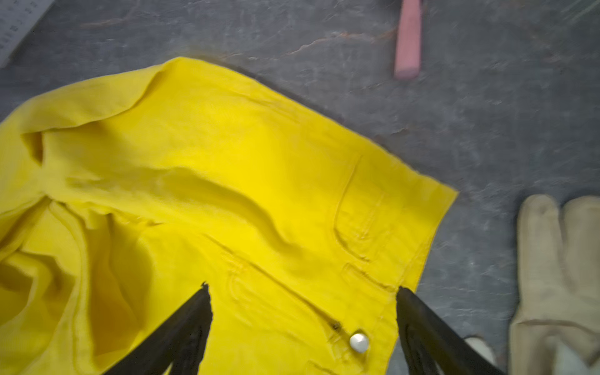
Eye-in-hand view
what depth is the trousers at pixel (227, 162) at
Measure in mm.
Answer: Roughly 257 mm.
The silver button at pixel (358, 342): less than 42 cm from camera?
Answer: yes
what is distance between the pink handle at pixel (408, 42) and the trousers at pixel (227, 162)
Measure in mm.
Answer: Estimated: 242 mm.
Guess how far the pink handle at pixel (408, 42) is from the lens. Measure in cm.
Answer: Depth: 23.0 cm.
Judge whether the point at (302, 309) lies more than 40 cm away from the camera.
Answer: no
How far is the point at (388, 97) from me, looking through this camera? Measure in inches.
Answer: About 9.8 in from the camera.
